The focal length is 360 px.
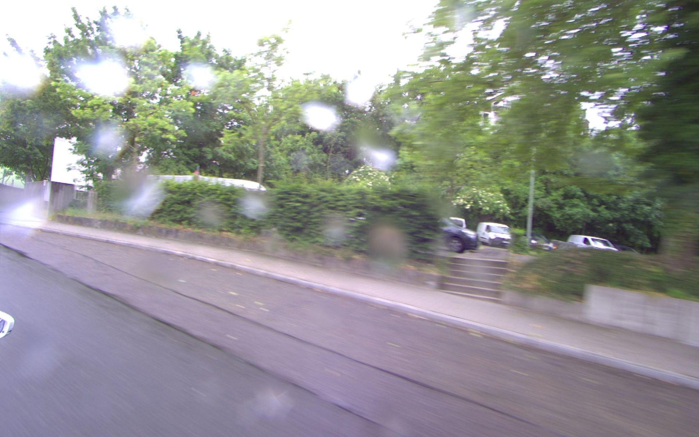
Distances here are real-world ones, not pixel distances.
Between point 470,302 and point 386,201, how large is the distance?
3557 mm

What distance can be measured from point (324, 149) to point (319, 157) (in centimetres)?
770

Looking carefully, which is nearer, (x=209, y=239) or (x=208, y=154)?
(x=209, y=239)

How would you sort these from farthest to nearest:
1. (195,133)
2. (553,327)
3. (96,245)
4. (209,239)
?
1. (195,133)
2. (209,239)
3. (96,245)
4. (553,327)

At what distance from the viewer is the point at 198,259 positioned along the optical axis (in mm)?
10120

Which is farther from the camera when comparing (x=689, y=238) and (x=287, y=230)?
(x=287, y=230)

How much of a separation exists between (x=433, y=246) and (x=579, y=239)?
2574 centimetres

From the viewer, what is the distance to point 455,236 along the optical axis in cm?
1482

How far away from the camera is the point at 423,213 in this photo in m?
9.76

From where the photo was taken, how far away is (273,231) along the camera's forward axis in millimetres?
12597

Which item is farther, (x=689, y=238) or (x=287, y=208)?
(x=287, y=208)

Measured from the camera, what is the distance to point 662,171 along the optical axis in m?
6.76

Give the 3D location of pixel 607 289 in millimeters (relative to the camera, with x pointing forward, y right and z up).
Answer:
(7145, 5101, -1165)

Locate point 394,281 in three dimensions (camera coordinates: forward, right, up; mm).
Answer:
(9470, 1148, -1349)

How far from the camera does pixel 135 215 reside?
52.4 ft

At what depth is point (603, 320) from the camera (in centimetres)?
716

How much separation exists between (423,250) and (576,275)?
359 cm

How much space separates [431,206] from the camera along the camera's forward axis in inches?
384

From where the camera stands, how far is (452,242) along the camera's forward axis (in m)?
14.7

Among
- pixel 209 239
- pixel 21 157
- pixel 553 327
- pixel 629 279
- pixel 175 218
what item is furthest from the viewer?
pixel 21 157

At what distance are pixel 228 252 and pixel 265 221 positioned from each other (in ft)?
5.22

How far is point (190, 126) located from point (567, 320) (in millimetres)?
21909

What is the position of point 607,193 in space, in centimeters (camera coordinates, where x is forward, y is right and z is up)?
(873, 622, 80)
